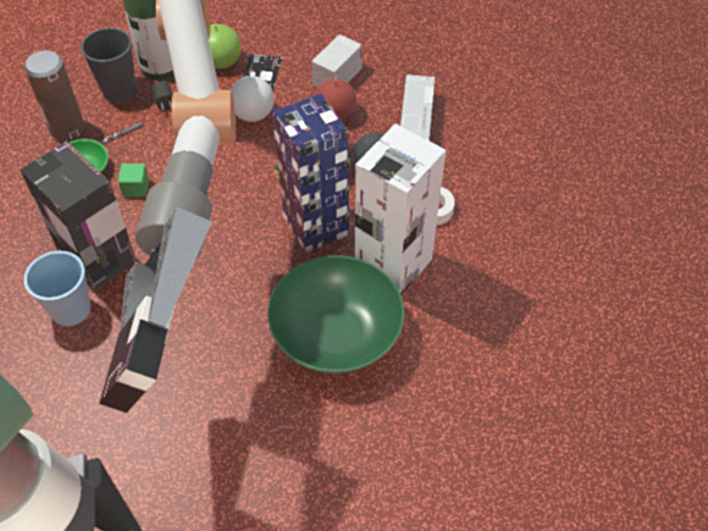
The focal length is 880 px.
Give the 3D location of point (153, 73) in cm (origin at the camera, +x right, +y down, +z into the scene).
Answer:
(-31.4, -30.0, 138.3)

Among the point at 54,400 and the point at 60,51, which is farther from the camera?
the point at 60,51

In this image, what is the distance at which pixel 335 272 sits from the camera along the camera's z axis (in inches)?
45.24

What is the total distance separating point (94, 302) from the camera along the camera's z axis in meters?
1.16

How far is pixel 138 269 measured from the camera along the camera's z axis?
921 millimetres

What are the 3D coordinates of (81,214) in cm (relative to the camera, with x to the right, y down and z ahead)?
(-32.6, -6.1, 105.5)

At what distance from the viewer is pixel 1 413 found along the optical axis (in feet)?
1.59

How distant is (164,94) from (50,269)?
356 millimetres

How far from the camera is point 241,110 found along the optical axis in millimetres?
1302

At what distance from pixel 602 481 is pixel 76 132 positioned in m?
0.88

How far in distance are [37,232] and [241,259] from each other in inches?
11.40

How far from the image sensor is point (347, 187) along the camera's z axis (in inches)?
44.67

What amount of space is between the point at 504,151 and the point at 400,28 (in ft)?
1.02

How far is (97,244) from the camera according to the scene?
1110mm

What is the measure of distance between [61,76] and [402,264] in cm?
55.2

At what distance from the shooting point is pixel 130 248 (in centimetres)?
116.3

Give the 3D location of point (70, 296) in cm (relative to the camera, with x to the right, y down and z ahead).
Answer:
(-34.6, 3.7, 107.3)

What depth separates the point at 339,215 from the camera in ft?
3.85

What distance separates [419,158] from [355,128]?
342 millimetres
